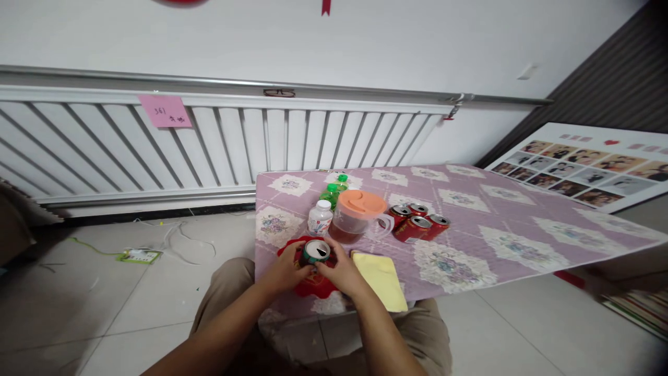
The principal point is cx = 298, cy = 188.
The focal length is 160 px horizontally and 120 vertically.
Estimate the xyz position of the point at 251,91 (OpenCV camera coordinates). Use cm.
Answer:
(-19.0, -52.4, 66.9)

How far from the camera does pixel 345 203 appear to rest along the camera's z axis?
1.410ft

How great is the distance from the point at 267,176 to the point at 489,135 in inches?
75.06

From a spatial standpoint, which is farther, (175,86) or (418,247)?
(175,86)

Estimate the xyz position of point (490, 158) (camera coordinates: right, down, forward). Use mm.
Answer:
(1535, -323, 1307)

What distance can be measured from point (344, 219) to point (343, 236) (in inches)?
4.13

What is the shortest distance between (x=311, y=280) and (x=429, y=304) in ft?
1.940

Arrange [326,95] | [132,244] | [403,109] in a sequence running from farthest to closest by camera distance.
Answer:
[132,244]
[403,109]
[326,95]

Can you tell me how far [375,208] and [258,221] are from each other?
399 millimetres

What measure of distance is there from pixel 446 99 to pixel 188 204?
1.716 metres

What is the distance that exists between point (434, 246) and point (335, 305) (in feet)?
1.337

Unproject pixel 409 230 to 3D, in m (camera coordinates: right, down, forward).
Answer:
(0.340, 0.169, 0.496)

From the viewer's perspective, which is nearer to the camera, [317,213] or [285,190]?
[317,213]

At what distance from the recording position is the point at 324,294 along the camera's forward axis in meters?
0.358

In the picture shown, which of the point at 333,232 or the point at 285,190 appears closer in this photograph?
the point at 333,232

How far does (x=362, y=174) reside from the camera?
0.974m

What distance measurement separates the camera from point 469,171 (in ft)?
3.642

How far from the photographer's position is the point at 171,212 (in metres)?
1.164

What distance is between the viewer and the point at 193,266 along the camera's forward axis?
925 millimetres

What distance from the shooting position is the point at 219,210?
123.8 cm

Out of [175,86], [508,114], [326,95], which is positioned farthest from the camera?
[508,114]

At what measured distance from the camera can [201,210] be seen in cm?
122.8

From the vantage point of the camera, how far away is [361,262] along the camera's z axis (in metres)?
0.432
